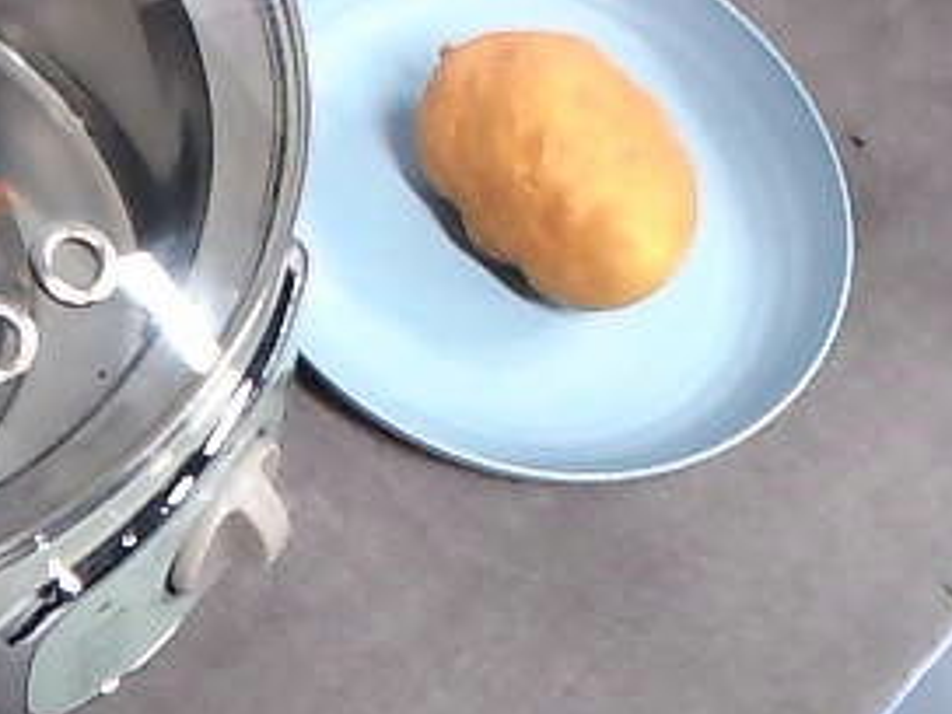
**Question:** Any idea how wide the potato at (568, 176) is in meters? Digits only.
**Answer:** 0.065

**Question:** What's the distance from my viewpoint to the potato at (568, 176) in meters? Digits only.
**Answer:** 0.439

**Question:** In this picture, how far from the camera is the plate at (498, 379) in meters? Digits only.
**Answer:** 0.465

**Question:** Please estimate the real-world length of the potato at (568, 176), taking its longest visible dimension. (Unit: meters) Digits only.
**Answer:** 0.090

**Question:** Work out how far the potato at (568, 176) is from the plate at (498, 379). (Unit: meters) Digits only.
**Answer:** 0.062

